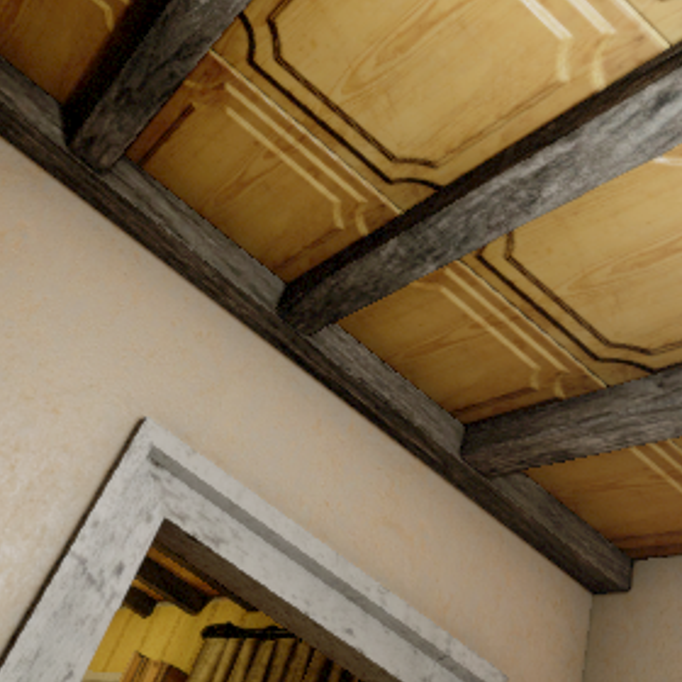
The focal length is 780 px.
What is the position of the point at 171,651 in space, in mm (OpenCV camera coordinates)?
(-1219, 2104, 5891)

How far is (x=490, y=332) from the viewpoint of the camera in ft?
8.16

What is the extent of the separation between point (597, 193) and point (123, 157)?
1.42 meters

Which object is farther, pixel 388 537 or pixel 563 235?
pixel 388 537

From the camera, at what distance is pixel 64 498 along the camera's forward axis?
2.20 metres

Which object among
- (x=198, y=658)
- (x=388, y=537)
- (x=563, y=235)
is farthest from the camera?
(x=198, y=658)

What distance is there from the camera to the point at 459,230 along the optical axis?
2.02 metres

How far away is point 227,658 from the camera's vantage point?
4768mm

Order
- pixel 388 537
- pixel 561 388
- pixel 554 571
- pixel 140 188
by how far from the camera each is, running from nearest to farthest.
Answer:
1. pixel 140 188
2. pixel 561 388
3. pixel 388 537
4. pixel 554 571

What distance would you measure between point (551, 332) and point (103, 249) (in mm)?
1409

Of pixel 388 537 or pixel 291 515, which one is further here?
pixel 388 537

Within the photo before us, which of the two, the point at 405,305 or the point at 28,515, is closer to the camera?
the point at 28,515

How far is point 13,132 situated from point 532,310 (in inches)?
65.9

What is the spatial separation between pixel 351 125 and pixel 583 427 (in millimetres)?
1187

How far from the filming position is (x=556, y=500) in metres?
3.14

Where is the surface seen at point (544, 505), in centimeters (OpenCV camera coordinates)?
(73, 56, 309)

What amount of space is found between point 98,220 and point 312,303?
752 millimetres

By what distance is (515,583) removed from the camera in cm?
312

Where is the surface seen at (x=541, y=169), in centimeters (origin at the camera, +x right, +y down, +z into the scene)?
(45, -40, 177)

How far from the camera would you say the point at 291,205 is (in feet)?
7.63

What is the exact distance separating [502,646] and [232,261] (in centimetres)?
164

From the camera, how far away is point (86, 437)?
228 cm

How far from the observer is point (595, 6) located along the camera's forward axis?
1.53 m
